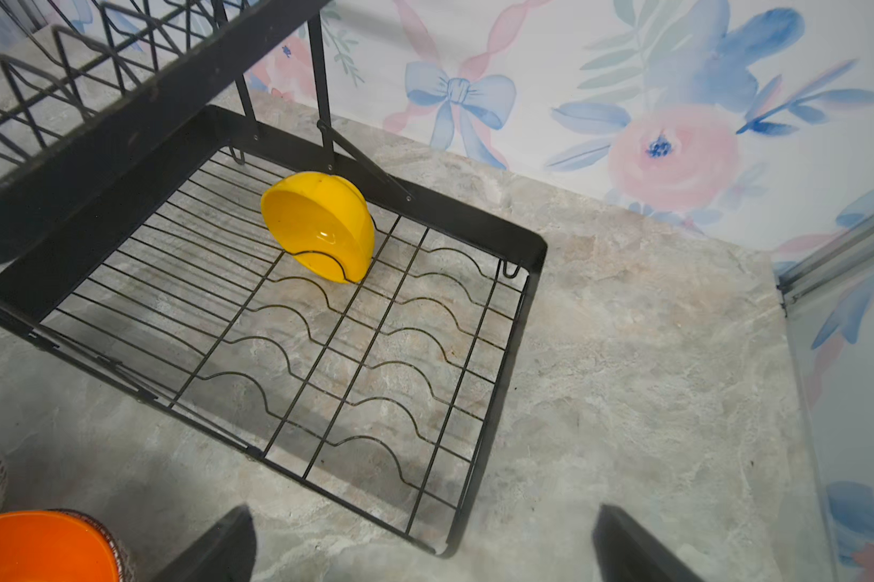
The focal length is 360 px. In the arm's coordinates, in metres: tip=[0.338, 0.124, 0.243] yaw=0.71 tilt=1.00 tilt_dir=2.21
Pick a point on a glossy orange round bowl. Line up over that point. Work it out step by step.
Glossy orange round bowl: at (31, 568)
Going straight down, the gripper lands at: (393, 540)
Error right in the picture ≈ -0.225 m
Error up in the picture ≈ -0.015 m
Picture right, in the arm's axes = (cos(yaw), sin(yaw)) = (cos(0.71), sin(0.71)) = (0.758, 0.652)
Picture up, in the arm's axes = (-sin(yaw), cos(yaw)) = (-0.652, 0.758)
Move = error right · picture right + error up · picture up = -0.225 · (0.758, 0.652) + (-0.015) · (-0.652, 0.758) = (-0.161, -0.158) m
New position = tip + move = (0.338, 0.124) + (-0.161, -0.158) = (0.177, -0.034) m
Distance to move = √((-0.161)² + (-0.158)²) = 0.226 m
Lined up already (within 0.02 m)? 0.226 ≥ 0.02, so no
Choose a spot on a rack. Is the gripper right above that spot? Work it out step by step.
Rack: at (352, 381)
Going straight down, the gripper lands at: (393, 540)
Error right in the picture ≈ -0.044 m
Error up in the picture ≈ 0.122 m
Picture right, in the arm's axes = (cos(yaw), sin(yaw)) = (cos(0.71), sin(0.71)) = (0.758, 0.652)
Picture up, in the arm's axes = (-sin(yaw), cos(yaw)) = (-0.652, 0.758)
Move = error right · picture right + error up · picture up = -0.044 · (0.758, 0.652) + 0.122 · (-0.652, 0.758) = (-0.113, 0.064) m
New position = tip + move = (0.338, 0.124) + (-0.113, 0.064) = (0.225, 0.188) m
Distance to move = √((-0.113)² + 0.064²) = 0.130 m
Lined up (within 0.02 m)? 0.130 ≥ 0.02, so no
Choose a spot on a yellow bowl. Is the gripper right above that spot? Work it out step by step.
Yellow bowl: at (316, 215)
Going straight down, the gripper lands at: (393, 540)
Error right in the picture ≈ -0.082 m
Error up in the picture ≈ 0.241 m
Picture right, in the arm's axes = (cos(yaw), sin(yaw)) = (cos(0.71), sin(0.71)) = (0.758, 0.652)
Picture up, in the arm's axes = (-sin(yaw), cos(yaw)) = (-0.652, 0.758)
Move = error right · picture right + error up · picture up = -0.082 · (0.758, 0.652) + 0.241 · (-0.652, 0.758) = (-0.219, 0.129) m
New position = tip + move = (0.338, 0.124) + (-0.219, 0.129) = (0.119, 0.253) m
Distance to move = √((-0.219)² + 0.129²) = 0.254 m
Lined up (within 0.02 m)? 0.254 ≥ 0.02, so no
